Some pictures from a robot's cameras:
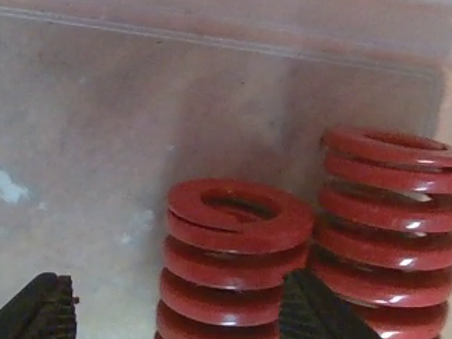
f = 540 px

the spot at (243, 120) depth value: 0.127 m
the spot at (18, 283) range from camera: 0.135 m
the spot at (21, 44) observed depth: 0.119 m
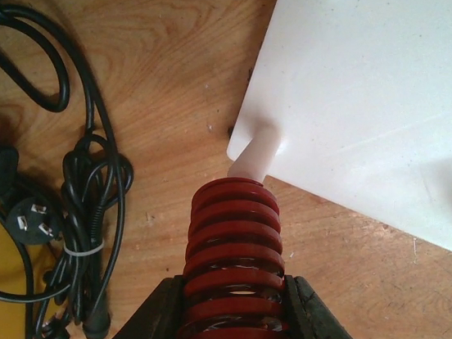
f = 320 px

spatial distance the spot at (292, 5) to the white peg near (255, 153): 0.071 m
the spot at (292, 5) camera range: 0.147 m
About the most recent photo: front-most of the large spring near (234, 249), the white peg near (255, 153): the large spring
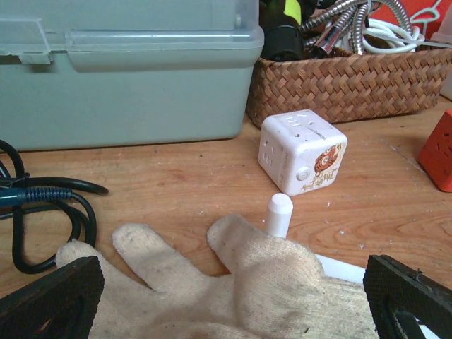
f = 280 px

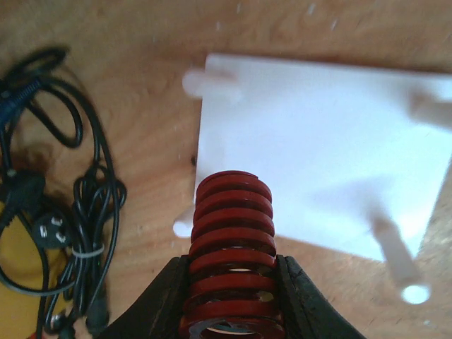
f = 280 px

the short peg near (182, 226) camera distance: 0.158 m
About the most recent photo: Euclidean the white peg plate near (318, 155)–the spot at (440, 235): 0.100 m
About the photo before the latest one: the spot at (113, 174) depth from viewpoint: 0.269 m
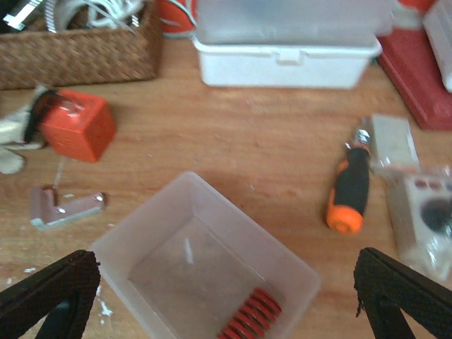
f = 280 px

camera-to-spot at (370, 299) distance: 0.085 m
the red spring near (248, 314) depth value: 0.221 m
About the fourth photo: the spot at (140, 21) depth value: 0.212 m
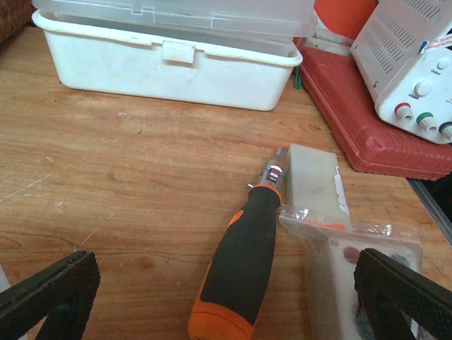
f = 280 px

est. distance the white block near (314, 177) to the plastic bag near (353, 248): 0.082 m
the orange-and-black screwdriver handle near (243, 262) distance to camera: 0.157 m
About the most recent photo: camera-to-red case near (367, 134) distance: 0.272 m
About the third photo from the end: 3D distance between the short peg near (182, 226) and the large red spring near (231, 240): 0.085 m
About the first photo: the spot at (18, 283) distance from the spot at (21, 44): 0.060 m
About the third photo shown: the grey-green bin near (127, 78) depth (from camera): 0.245 m
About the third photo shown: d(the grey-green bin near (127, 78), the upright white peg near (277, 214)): 0.188 m
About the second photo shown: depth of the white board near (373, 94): 0.152 m
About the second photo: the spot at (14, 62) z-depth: 0.219 m
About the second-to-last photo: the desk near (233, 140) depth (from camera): 0.371 m
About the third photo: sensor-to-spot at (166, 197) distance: 0.248 m
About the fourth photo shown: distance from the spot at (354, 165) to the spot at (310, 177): 0.029 m
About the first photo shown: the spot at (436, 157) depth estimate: 0.104 m
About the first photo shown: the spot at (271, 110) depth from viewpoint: 0.127 m
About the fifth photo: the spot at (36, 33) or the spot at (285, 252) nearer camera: the spot at (285, 252)
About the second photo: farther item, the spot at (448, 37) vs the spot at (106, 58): the spot at (106, 58)
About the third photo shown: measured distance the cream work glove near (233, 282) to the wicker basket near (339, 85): 0.260 m
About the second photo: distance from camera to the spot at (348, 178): 0.170 m
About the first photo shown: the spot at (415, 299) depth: 0.108 m
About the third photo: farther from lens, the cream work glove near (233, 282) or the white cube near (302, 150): the white cube
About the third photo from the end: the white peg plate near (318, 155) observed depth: 0.183 m
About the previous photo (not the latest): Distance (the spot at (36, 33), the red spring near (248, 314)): 0.425 m
